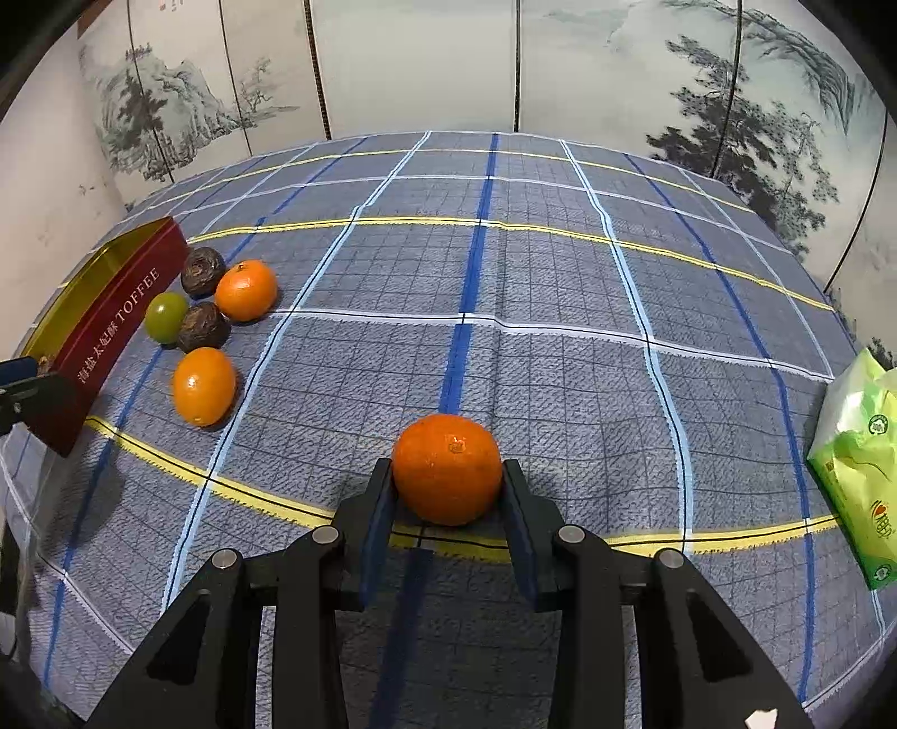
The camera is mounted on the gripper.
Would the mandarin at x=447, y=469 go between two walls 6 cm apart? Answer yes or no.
Yes.

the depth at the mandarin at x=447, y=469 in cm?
10.1 cm.

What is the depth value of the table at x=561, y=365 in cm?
15.8 cm.

